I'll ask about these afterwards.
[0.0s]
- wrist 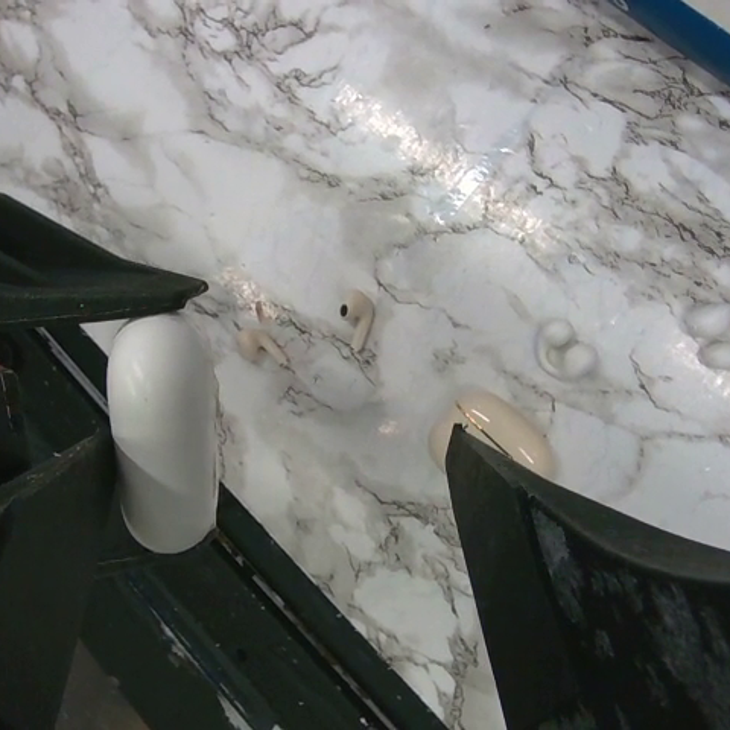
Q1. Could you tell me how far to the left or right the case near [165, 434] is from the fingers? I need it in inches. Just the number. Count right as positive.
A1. -1.0

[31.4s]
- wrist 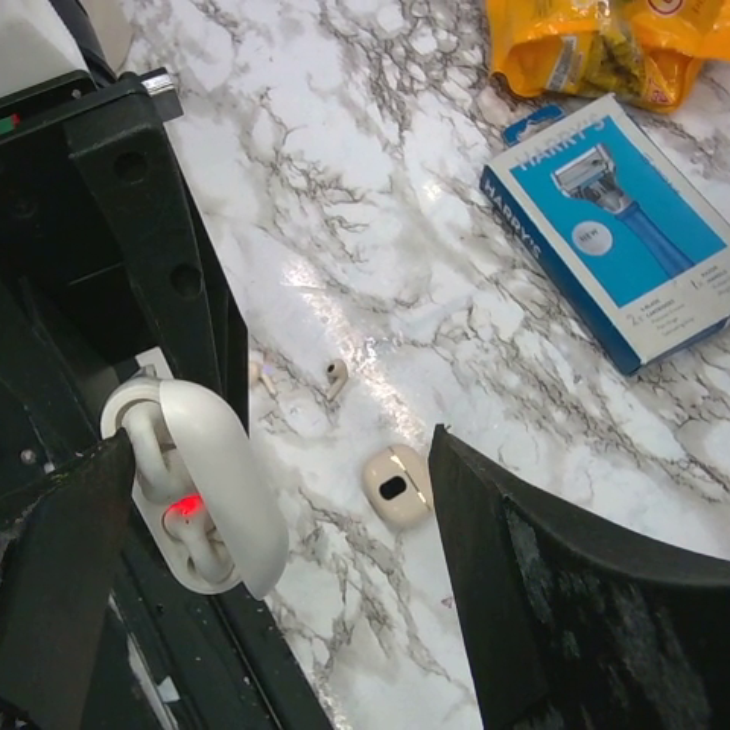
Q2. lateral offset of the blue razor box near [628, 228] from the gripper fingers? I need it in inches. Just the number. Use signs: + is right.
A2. +9.6

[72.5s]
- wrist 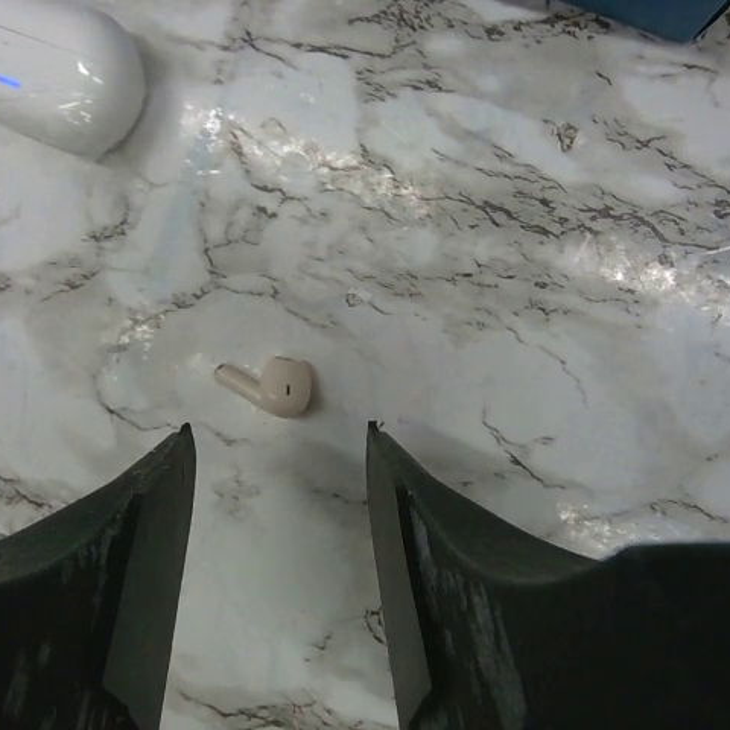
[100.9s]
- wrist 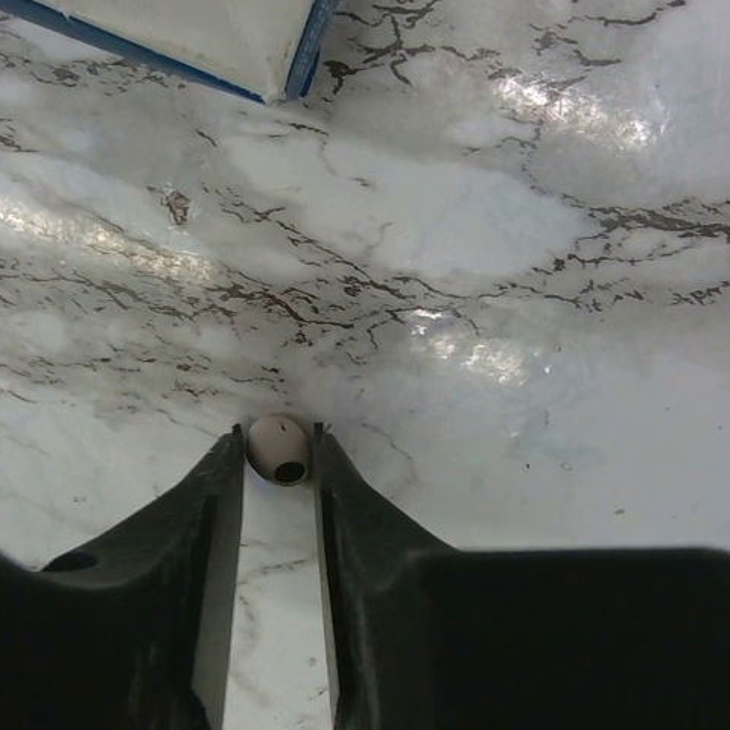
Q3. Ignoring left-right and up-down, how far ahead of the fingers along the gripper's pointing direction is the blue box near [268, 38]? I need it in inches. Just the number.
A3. 0.3

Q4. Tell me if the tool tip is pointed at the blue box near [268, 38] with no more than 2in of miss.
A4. No.

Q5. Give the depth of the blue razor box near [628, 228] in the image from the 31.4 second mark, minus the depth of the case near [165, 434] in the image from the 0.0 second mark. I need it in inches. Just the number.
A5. 11.3

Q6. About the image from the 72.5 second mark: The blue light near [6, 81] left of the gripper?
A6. Yes.

